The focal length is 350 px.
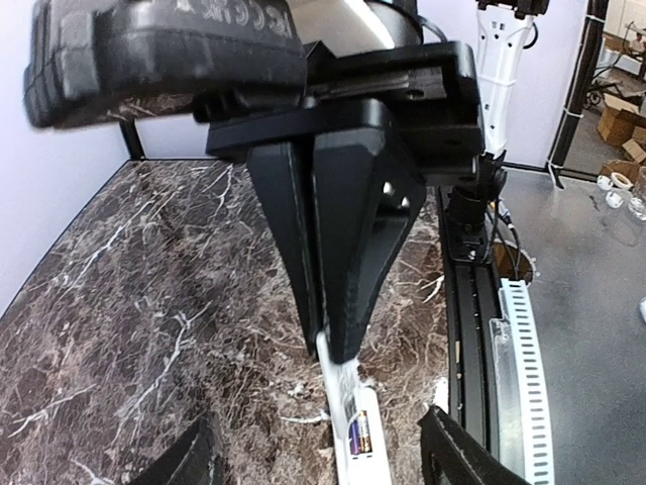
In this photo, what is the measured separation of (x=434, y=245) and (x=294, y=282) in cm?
43.5

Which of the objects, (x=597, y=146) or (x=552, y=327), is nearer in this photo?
(x=552, y=327)

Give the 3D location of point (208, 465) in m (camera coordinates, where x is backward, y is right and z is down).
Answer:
(-0.079, -0.029, 0.061)

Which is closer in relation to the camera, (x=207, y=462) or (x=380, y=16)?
(x=207, y=462)

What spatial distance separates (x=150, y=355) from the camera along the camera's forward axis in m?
0.392

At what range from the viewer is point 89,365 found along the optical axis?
0.378 m

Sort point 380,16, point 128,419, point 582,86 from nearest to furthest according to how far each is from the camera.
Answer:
point 380,16, point 128,419, point 582,86

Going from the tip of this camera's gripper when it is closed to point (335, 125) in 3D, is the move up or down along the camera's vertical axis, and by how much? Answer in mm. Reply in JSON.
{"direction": "up", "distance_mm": 88}

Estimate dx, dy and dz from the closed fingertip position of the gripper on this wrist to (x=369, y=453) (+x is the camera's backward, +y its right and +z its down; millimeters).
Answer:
(-195, 51, 146)

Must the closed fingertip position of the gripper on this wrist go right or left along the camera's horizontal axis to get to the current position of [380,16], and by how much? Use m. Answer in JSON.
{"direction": "right", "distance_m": 0.021}

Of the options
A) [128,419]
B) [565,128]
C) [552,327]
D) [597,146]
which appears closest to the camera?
[128,419]

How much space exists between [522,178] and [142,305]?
73.5 centimetres

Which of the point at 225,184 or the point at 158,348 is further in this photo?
the point at 225,184

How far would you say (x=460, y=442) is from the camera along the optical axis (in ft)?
0.226

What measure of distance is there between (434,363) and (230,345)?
0.245 metres

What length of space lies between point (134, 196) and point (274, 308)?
421mm

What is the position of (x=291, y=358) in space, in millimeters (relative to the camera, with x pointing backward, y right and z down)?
(-388, -27, 132)

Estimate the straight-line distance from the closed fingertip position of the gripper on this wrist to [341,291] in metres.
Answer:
0.043

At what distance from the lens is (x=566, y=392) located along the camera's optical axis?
315 millimetres

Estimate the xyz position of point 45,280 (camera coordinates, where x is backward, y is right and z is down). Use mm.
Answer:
(-487, -479, 64)

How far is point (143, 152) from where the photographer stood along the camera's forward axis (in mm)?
841

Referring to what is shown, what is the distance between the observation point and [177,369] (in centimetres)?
38.0

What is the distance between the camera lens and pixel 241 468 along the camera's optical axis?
0.971 ft

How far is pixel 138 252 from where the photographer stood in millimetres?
529

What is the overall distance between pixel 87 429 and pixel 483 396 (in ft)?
1.544

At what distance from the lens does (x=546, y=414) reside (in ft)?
0.987

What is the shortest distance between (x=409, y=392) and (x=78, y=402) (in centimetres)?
40.7
